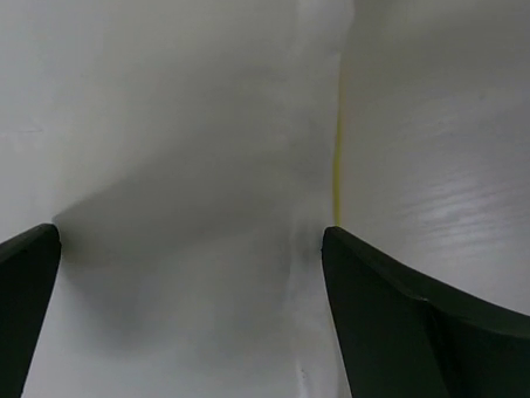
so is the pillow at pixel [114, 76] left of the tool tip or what yes
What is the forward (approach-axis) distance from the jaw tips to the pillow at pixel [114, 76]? 1.5 in
